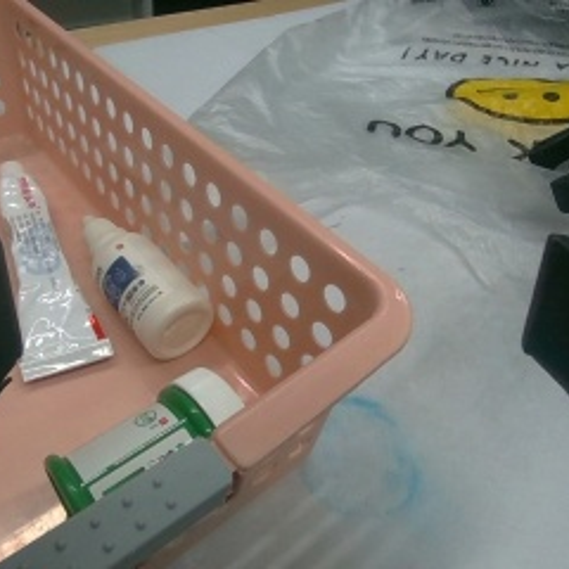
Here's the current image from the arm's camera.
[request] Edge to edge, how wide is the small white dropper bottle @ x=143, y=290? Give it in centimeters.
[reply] 2.9 centimetres.
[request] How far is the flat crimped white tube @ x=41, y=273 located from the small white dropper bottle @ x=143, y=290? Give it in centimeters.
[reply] 5.3 centimetres.
